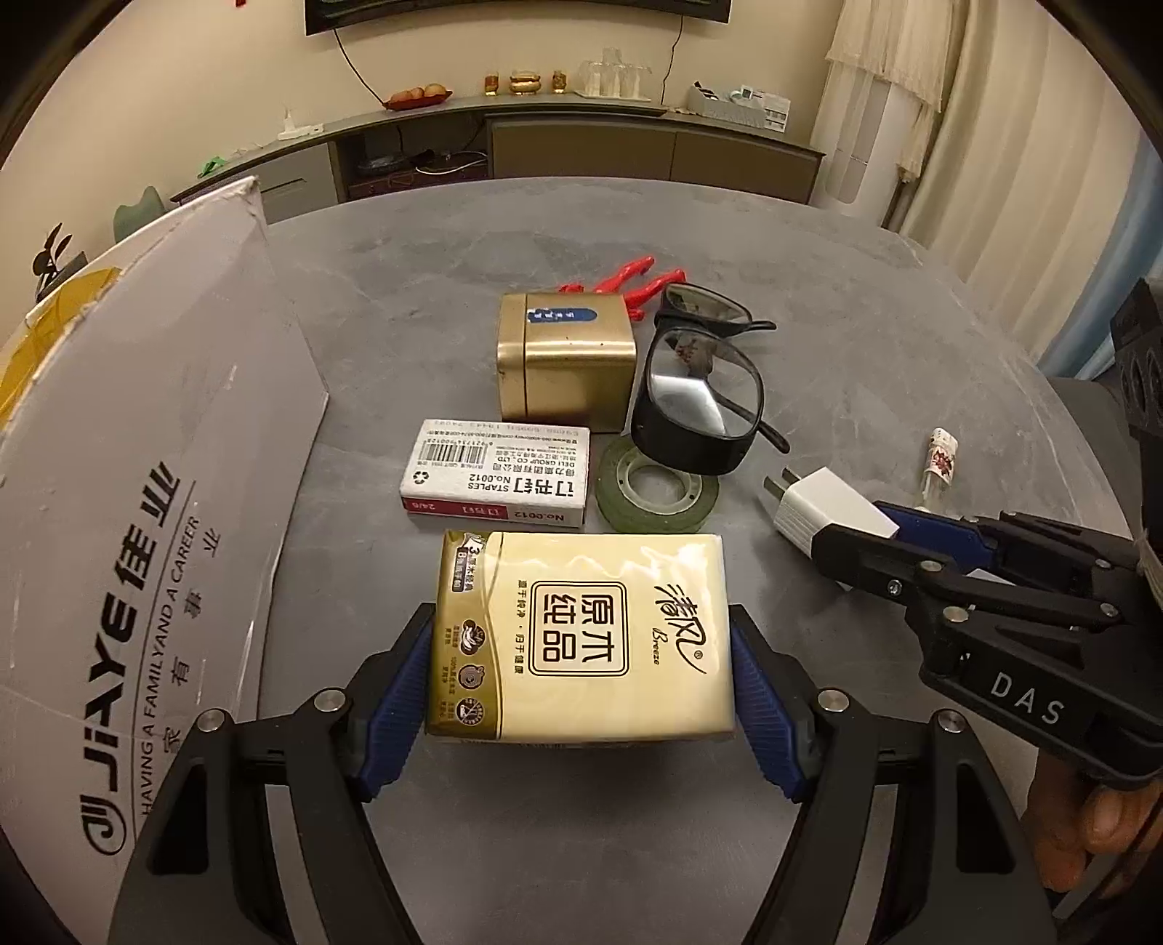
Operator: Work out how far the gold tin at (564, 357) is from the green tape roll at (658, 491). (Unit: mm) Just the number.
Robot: 61
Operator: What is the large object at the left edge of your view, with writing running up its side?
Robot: a white cardboard box
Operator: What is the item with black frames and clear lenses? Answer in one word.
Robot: glasses
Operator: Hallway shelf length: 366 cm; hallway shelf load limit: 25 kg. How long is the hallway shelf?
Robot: The hallway shelf is 366 cm long.
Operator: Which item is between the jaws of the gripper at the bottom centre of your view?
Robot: A pack of Breeze tissues is between the gripper's jaws.
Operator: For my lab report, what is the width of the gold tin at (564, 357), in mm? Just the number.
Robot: 50
